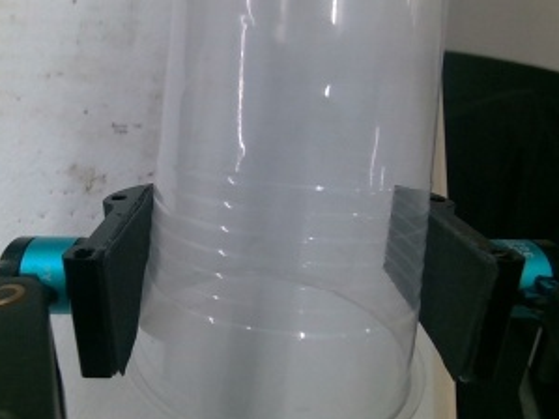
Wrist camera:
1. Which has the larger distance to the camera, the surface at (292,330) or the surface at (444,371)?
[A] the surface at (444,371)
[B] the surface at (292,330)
[A]
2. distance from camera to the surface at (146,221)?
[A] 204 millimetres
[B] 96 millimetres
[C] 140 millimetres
[B]
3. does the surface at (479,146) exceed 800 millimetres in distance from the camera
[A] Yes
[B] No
[B]
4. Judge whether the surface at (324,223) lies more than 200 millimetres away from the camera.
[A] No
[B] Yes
[A]
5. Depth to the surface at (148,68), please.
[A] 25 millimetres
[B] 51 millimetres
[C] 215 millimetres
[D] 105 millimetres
[C]
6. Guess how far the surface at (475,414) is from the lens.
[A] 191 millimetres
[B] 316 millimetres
[B]
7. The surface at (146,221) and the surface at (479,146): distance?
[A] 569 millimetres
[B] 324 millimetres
[B]
